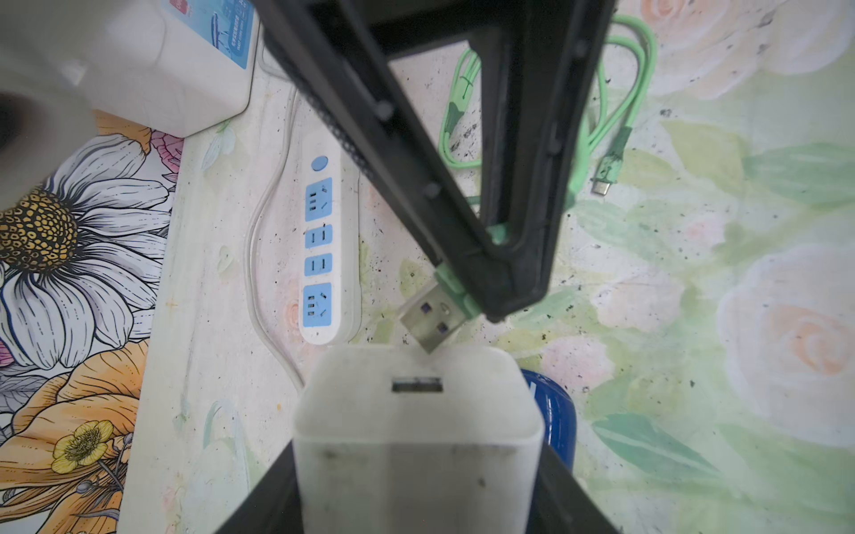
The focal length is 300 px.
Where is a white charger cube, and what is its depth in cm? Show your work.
Position in the image: (420, 430)
Edges: (293, 439), (542, 439)
Size in the image = 542 - 293 = 249 px
Physical size ≈ 5.4 cm
Depth = focal length × physical size / size in the image = 300 × 5.4 / 249 = 6.5 cm
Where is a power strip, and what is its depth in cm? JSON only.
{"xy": [331, 293], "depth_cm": 26.1}
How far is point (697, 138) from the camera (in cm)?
17.5
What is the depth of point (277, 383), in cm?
32.2
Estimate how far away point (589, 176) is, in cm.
20.1
